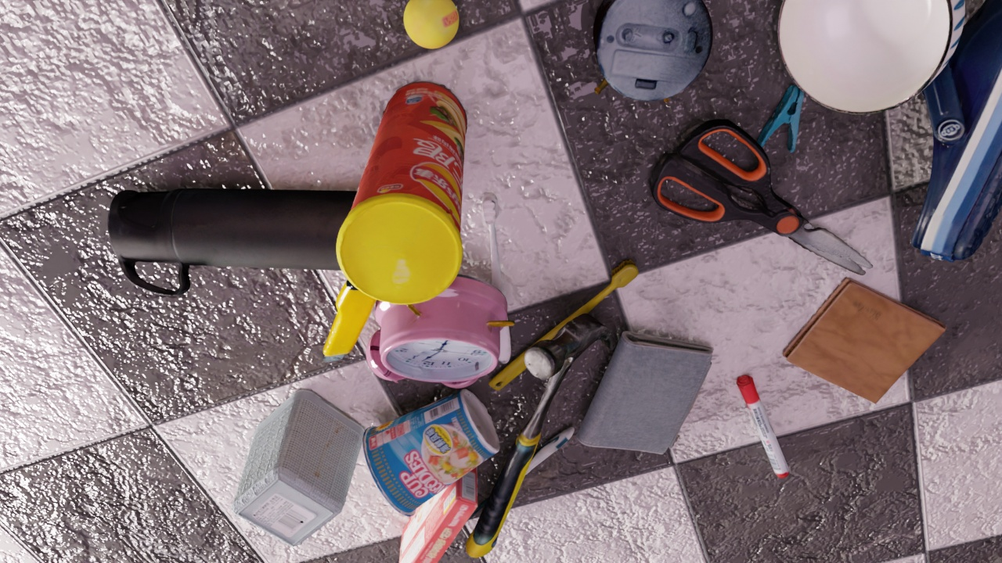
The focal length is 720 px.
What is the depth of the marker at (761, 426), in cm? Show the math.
Edges: (742, 375), (783, 477)
Actual span parallel to the image plane ≈ 11.5 cm
Span in pixels = √((783 - 742)² + (477 - 375)²) = 110 px
Depth = focal length × actual span / span in pixels = 720 × 11.5 / 110 = 75.3 cm
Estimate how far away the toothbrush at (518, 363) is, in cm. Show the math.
Edges: (494, 390), (635, 264)
Actual span parallel to the image plane ≈ 17.9 cm
Span in pixels = √((635 - 494)² + (390 - 264)²) = 189 px
Depth = focal length × actual span / span in pixels = 720 × 17.9 / 189 = 68.2 cm
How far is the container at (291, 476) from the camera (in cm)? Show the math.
Edges: (331, 403), (267, 531)
Actual span parallel to the image plane ≈ 14.1 cm
Span in pixels = √((331 - 267)² + (531 - 403)²) = 143 px
Depth = focal length × actual span / span in pixels = 720 × 14.1 / 143 = 71.0 cm
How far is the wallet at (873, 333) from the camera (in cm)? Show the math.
Edges: (783, 354), (944, 328)
Actual span parallel to the image plane ≈ 15.7 cm
Span in pixels = √((944 - 783)² + (354 - 328)²) = 163 px
Depth = focal length × actual span / span in pixels = 720 × 15.7 / 163 = 69.3 cm
